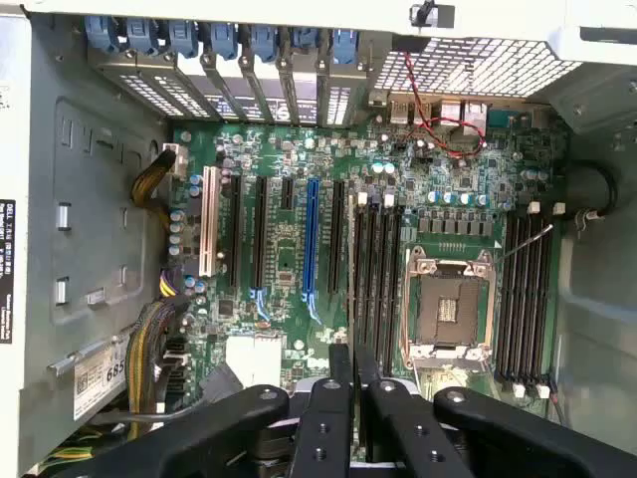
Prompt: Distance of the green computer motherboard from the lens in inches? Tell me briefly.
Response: I'd say 12.5 inches.

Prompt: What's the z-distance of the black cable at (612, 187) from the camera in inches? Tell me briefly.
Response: The black cable at (612, 187) sits about 10.5 inches away.

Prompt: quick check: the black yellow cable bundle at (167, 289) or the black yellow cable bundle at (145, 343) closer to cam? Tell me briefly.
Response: The black yellow cable bundle at (145, 343), by the look of it.

